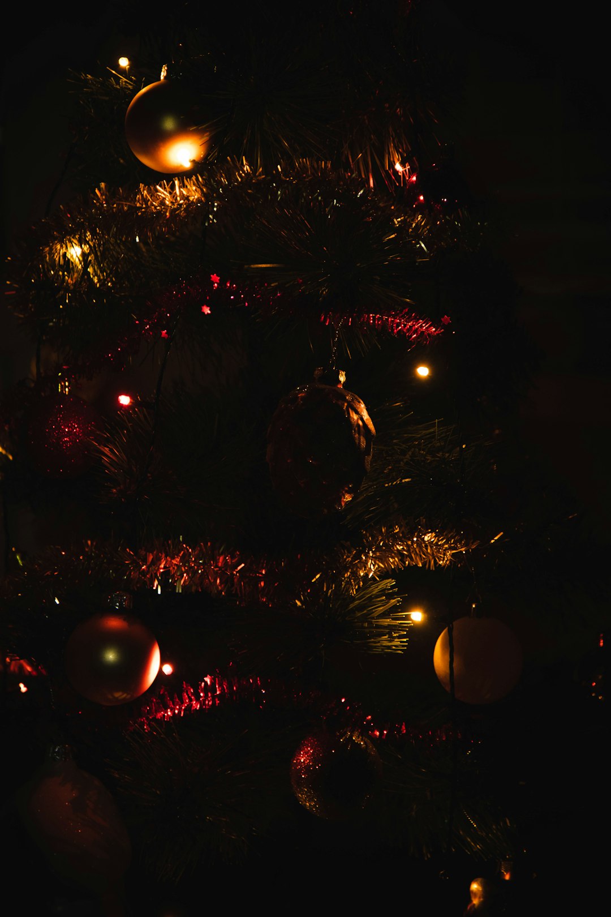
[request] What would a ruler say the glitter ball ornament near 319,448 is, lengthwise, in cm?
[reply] It comes to about 9.1 centimeters.
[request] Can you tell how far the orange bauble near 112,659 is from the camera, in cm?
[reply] That's 62.3 centimeters.
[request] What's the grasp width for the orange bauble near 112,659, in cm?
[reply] That'd be about 6.1 centimeters.
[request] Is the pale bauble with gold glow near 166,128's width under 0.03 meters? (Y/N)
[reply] N
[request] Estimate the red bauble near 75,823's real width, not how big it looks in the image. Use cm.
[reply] Looks like 5.7 centimeters.
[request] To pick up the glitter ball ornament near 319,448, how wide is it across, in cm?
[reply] I'd estimate 6.3 centimeters.
